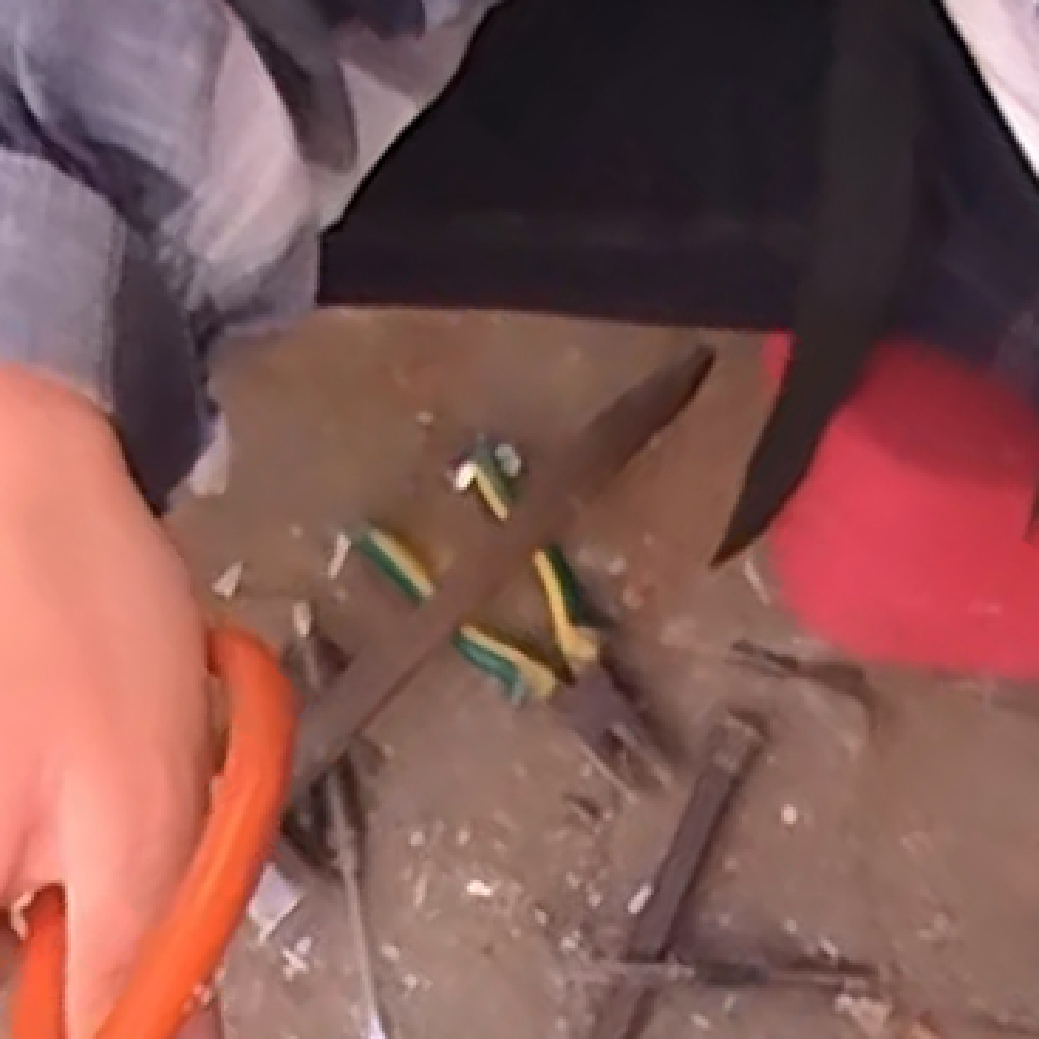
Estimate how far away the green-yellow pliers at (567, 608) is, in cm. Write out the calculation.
Edges: (450, 469), (671, 766)
Physical size across the line of sight ≈ 17.7 cm
Size in the image = √((671 − 450)² + (766 − 469)²) = 370 px
Focal length ≈ 1750 px
Depth = focal length × physical size ÷ size in the image = 1750 × 17.7 ÷ 370 = 83.7 cm
